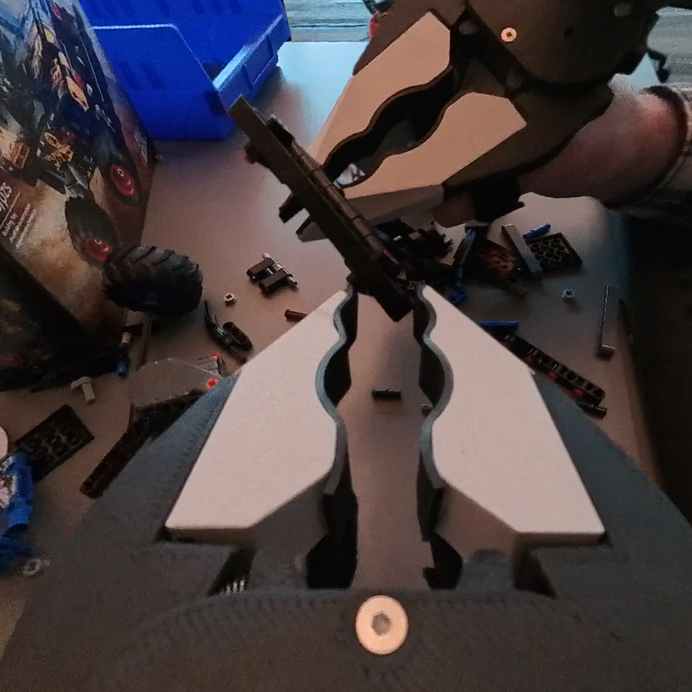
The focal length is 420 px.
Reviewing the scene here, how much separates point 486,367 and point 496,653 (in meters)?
0.06

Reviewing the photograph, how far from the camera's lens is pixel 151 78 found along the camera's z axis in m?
0.39

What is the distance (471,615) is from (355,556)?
16.0cm

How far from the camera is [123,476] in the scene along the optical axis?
0.249ft

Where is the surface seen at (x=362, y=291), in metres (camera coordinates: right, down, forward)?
(0.007, -0.019, 0.145)

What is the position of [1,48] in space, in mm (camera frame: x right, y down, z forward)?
(-177, -156, 234)

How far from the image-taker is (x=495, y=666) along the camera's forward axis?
4.5 cm

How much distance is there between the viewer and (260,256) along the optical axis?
323 millimetres

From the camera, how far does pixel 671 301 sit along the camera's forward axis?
221mm

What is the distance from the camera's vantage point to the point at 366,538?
199 mm

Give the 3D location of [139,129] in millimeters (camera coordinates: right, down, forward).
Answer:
(-186, -201, 401)

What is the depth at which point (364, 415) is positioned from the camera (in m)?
0.23

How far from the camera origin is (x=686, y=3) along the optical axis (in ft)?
1.24

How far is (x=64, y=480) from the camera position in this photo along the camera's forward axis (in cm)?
24.1

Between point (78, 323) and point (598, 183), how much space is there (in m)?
0.30

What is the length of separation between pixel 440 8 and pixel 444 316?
13.9 centimetres
